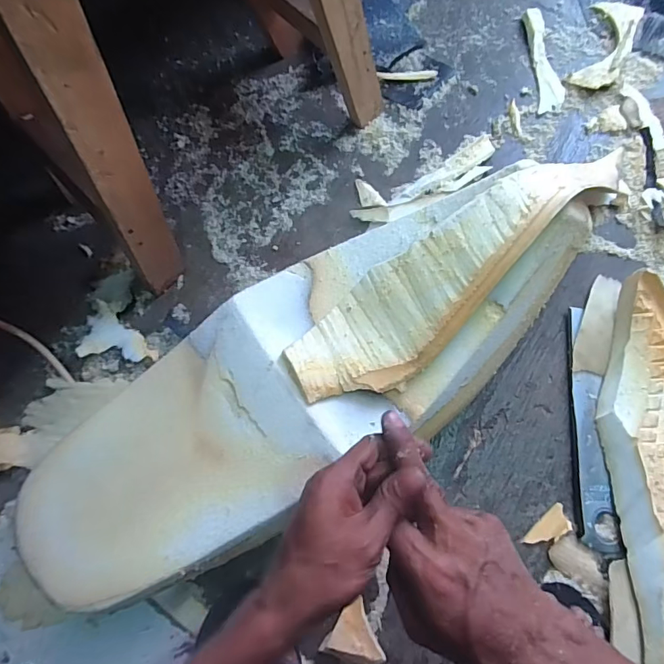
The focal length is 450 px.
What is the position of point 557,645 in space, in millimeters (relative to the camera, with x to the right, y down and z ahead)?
(144, 197, 278)

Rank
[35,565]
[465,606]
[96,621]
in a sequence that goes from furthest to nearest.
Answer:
1. [96,621]
2. [35,565]
3. [465,606]

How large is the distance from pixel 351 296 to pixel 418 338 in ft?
0.296

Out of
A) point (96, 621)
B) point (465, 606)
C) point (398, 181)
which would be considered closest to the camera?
point (465, 606)

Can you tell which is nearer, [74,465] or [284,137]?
[74,465]

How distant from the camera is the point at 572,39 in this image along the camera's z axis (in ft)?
2.380

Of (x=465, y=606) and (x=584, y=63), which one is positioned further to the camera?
(x=584, y=63)

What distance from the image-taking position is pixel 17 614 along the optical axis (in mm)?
563

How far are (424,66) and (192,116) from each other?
0.397 meters

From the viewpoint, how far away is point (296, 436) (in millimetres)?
473

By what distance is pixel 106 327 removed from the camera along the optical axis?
66.4 cm

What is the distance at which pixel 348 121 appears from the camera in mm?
733

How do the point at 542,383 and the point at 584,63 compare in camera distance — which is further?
the point at 584,63

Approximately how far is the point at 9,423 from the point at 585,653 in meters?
0.683

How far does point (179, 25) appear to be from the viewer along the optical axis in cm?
81.0

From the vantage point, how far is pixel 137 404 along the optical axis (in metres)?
0.520

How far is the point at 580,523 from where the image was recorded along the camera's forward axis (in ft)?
1.698

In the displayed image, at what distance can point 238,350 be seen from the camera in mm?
510

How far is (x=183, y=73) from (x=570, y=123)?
65.4 cm

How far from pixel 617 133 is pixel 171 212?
71.9cm

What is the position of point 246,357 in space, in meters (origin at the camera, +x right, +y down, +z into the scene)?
(-0.086, 0.024, 0.506)

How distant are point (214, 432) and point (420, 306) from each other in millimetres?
249

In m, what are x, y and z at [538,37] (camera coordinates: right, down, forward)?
(0.364, -0.522, 0.725)
